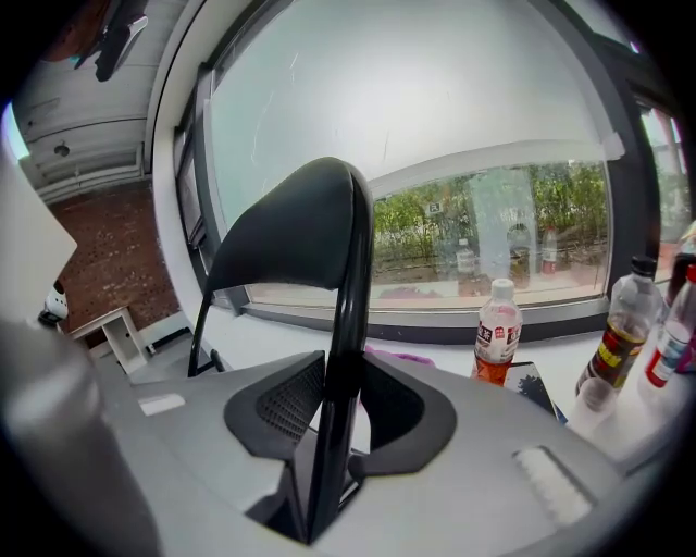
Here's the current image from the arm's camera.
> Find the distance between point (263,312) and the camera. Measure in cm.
75.6 centimeters
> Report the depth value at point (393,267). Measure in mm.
461 millimeters
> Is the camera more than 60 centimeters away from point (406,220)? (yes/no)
No
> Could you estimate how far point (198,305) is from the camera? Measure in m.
1.338 meters
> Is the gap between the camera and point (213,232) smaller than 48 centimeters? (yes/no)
No
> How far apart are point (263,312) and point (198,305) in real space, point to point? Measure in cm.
121.6 centimeters
